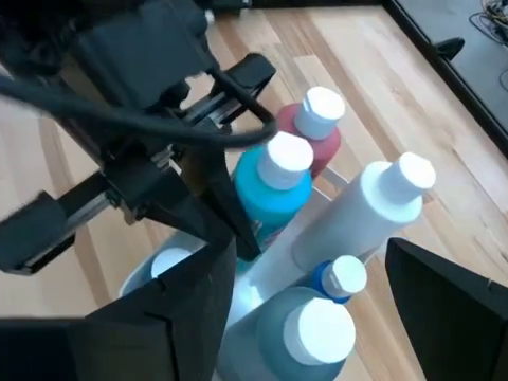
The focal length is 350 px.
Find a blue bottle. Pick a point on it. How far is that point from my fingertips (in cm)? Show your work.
Where the fingertips would meet: pixel (313, 250), depth ≈ 10.9 cm
Blue bottle: pixel (337, 278), depth ≈ 23.5 cm
Forward = object depth - fingertip depth = 23.5 - 10.9 = 12.6 cm
Right of the fingertips ≈ 2.8 cm
Down from the fingertips ≈ 4.1 cm
Total distance = √(forward² + right² + down²) = √(12.6² + 2.8² + 4.1²) = 13.5 cm
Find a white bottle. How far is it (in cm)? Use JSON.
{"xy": [377, 205], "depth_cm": 22.7}
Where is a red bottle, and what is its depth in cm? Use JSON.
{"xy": [308, 118], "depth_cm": 21.8}
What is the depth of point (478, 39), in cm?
262.3
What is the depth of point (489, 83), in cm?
234.4
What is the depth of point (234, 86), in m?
0.201
